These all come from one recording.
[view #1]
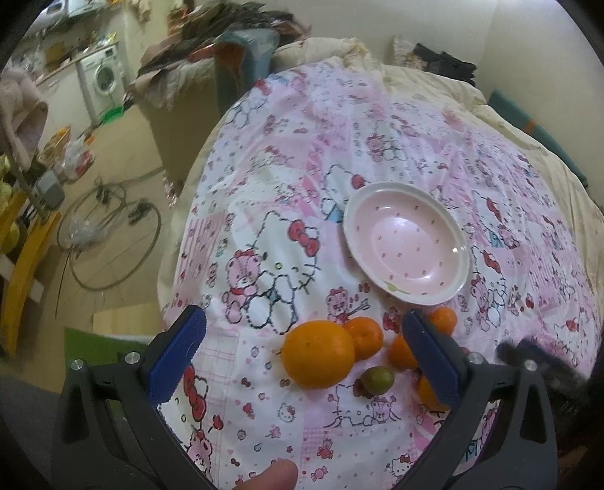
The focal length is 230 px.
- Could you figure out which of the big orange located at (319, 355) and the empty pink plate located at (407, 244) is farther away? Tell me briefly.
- The more distant is the empty pink plate.
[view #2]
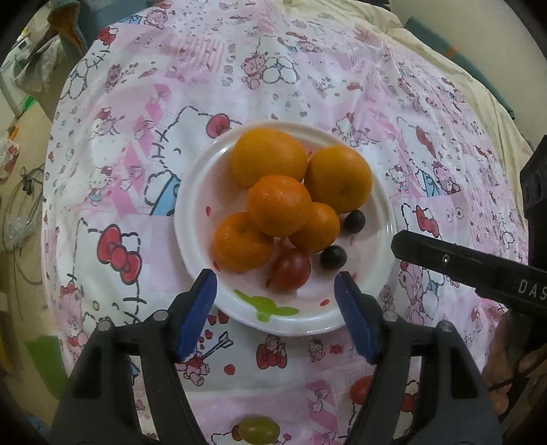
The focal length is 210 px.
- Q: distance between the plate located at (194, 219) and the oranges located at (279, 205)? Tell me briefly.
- Just about 7.2 centimetres.
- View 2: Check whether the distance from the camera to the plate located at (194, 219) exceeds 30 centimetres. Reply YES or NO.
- NO
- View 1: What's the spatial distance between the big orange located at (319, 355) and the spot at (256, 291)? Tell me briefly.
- 9.4 centimetres or so.
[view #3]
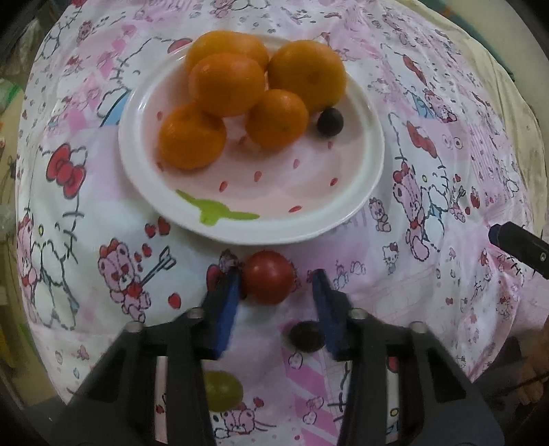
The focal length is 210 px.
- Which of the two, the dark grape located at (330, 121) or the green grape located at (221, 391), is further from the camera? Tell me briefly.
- The dark grape lies farther out.
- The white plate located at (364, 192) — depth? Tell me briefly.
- It's 13.1 centimetres away.
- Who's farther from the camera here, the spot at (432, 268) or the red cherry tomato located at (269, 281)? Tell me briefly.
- I think the spot at (432, 268).
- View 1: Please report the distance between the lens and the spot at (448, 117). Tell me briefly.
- That's 62.1 centimetres.
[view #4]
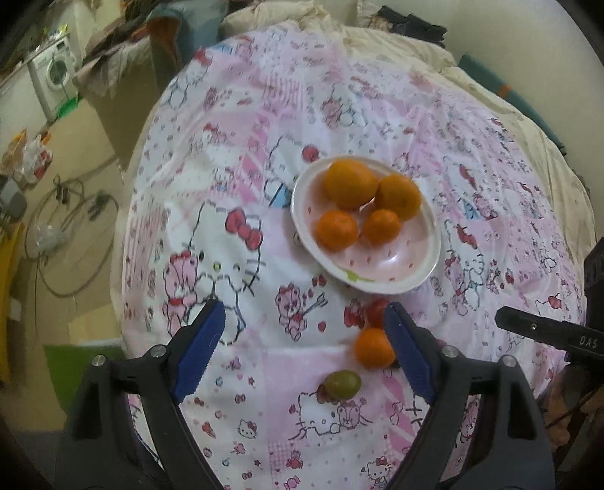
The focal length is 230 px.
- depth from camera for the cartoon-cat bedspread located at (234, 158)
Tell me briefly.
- 26.2 centimetres from the camera.
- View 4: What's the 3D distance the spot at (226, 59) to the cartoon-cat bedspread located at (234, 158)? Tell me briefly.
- I get 24.0 centimetres.
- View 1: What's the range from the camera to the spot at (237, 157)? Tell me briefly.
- Roughly 37.2 centimetres from the viewpoint.
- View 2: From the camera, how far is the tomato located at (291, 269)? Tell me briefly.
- 15.4 centimetres from the camera.
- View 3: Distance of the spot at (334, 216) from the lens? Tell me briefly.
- About 12.4 centimetres.
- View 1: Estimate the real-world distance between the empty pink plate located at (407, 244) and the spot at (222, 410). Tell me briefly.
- Around 31.2 centimetres.
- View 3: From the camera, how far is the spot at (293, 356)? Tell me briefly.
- Estimated at 12.1 centimetres.
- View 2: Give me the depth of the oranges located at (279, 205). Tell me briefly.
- That's 12.8 centimetres.
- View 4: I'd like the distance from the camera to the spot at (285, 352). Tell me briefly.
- It's roughly 19.6 centimetres from the lens.
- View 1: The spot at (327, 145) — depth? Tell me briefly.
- It's 40.1 centimetres away.
